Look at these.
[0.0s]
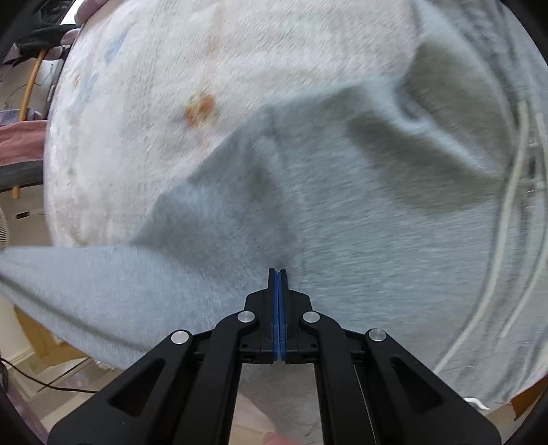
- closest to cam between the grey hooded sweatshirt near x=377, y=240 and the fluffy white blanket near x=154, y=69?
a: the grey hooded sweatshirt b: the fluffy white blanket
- a
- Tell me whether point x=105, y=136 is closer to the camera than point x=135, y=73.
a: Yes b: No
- b
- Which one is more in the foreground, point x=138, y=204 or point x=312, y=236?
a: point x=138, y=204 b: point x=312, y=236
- b
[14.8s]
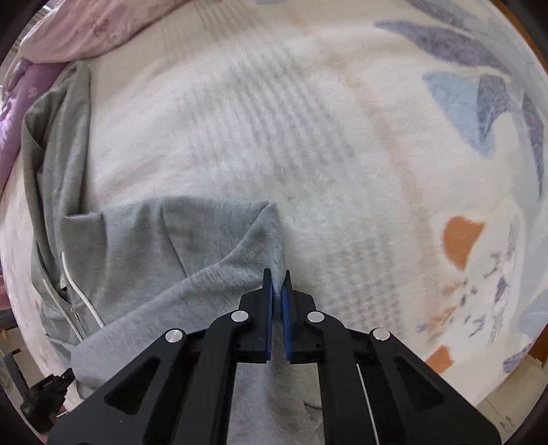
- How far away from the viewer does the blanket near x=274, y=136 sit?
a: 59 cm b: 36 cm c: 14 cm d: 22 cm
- c
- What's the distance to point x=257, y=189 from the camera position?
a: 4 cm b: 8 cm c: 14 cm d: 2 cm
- c
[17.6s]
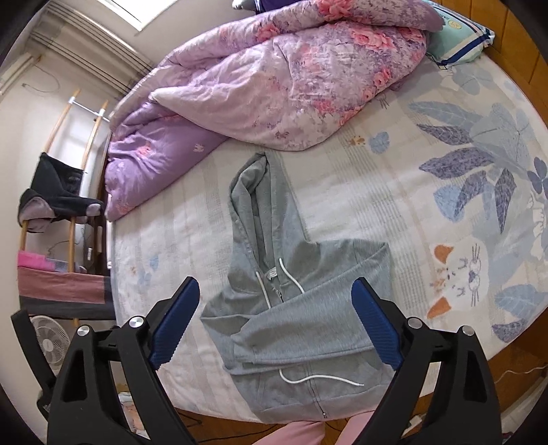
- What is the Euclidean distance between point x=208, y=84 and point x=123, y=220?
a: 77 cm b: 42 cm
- a
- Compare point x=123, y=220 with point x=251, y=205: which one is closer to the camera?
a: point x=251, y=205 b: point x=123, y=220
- a
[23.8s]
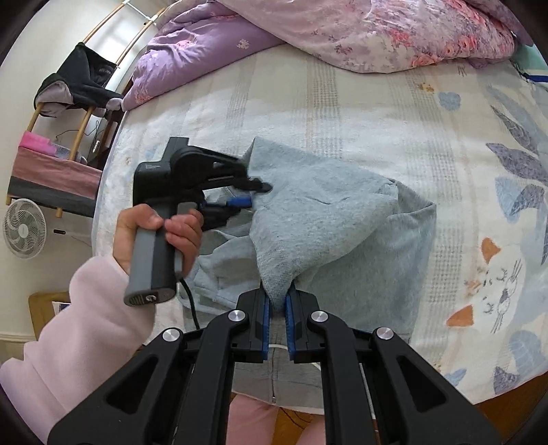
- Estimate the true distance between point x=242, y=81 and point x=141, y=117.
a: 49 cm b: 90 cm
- a
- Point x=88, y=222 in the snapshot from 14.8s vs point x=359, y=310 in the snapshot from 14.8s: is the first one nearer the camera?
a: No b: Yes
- a
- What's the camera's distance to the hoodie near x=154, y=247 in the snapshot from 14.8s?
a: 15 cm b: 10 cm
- a
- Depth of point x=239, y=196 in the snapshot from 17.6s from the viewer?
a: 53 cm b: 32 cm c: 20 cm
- a
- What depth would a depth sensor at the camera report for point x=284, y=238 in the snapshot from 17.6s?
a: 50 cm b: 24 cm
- a
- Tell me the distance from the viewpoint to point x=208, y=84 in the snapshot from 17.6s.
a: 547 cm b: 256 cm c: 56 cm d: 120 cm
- c
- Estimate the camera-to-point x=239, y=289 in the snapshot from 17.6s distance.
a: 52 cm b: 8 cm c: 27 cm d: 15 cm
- a
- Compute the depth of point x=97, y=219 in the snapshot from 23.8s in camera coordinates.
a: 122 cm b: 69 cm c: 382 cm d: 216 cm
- b
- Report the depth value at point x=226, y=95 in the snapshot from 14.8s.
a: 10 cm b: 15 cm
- b
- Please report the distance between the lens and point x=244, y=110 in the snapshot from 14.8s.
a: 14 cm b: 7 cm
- a
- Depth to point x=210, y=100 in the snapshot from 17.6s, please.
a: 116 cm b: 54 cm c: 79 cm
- b
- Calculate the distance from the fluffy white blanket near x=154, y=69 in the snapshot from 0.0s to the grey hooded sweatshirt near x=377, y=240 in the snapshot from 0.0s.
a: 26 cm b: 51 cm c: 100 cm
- a
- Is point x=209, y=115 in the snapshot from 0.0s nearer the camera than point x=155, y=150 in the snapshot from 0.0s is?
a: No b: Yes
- b
